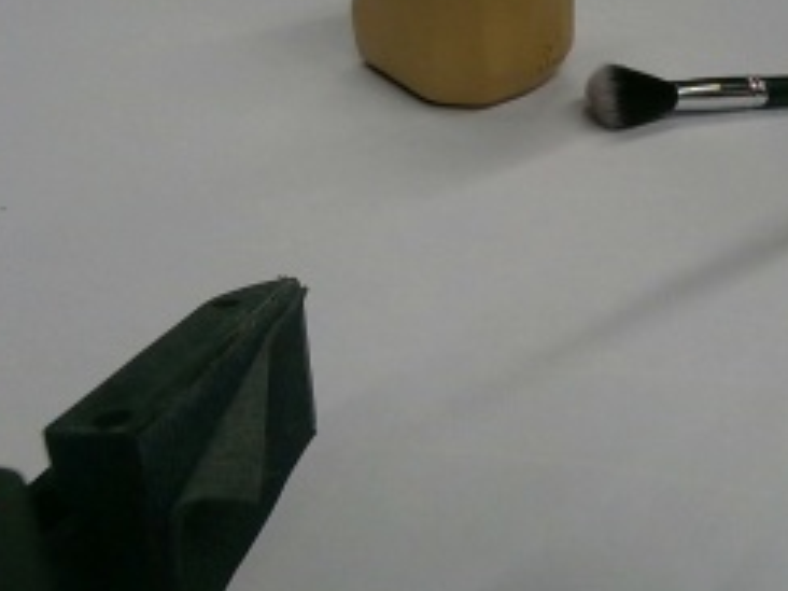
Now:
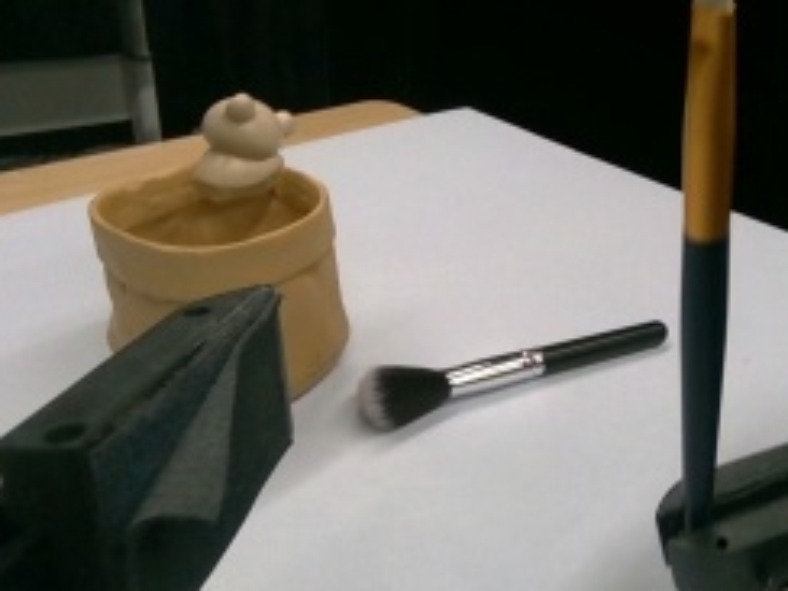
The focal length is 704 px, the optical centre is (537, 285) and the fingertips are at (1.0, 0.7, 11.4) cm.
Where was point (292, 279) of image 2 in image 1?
out of view
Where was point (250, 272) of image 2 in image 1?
out of view
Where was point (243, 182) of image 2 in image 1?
out of view
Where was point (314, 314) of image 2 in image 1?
out of view
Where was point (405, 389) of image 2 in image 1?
[636, 88]
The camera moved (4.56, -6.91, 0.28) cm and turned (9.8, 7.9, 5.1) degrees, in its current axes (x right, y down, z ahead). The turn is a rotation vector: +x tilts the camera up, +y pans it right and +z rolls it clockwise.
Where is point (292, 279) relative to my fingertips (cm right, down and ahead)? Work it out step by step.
In image 1: out of view, so can't triangulate
Estimated depth ≈ 24.4 cm
Right of the camera = (x - centre x) · depth / focal length = (292 - 537) · 24.4 / 704 = -8.5 cm
Down from the camera = (y - centre y) · depth / focal length = (279 - 285) · 24.4 / 704 = -0.2 cm
From the fingertips = (right, down, depth) - fingertips = (-8.5, -0.2, 24.4) - (1.0, 0.7, 11.4) = (-9.5, -0.9, 13.0) cm
If I closed now, would that point be between the fingertips? no
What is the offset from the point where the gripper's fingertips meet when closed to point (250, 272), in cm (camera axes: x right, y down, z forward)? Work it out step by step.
In image 1: out of view, so can't triangulate
Estimated depth ≈ 22.8 cm
Right of the camera = (x - centre x) · depth / focal length = (250 - 537) · 22.8 / 704 = -9.3 cm
Down from the camera = (y - centre y) · depth / focal length = (272 - 285) · 22.8 / 704 = -0.4 cm
From the fingertips = (right, down, depth) - fingertips = (-9.3, -0.4, 22.8) - (1.0, 0.7, 11.4) = (-10.3, -1.1, 11.4) cm
If I closed now, would that point be between the fingertips? no
